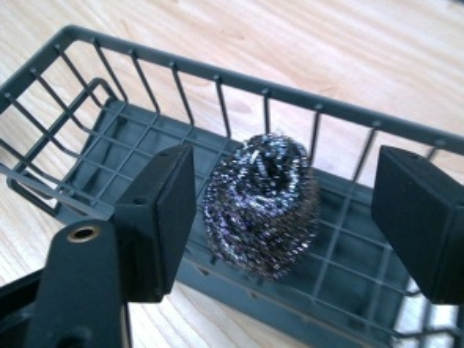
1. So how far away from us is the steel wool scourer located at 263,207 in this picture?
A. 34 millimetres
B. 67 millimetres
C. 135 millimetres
C
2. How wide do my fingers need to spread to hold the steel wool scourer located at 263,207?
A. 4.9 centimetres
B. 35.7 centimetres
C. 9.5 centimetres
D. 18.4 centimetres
A
